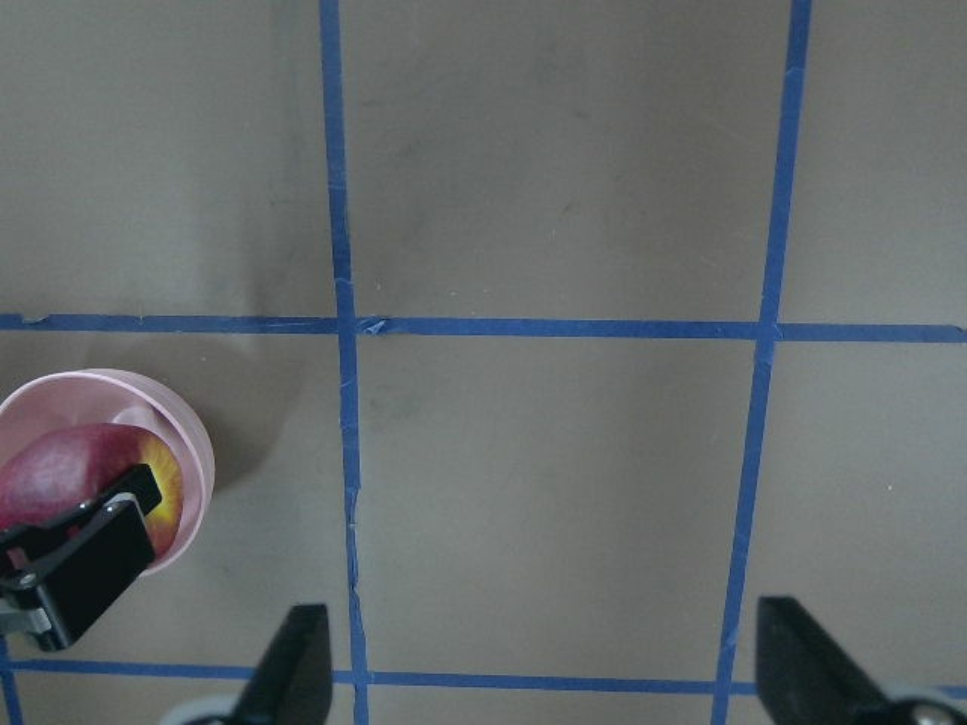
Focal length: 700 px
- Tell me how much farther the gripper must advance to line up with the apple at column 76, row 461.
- Projected onto the approach axis, the distance from the fingertips to the apple at column 76, row 461 comes to 6.9 inches.
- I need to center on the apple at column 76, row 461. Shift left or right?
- With the gripper as reference, the apple at column 76, row 461 sits to the left.
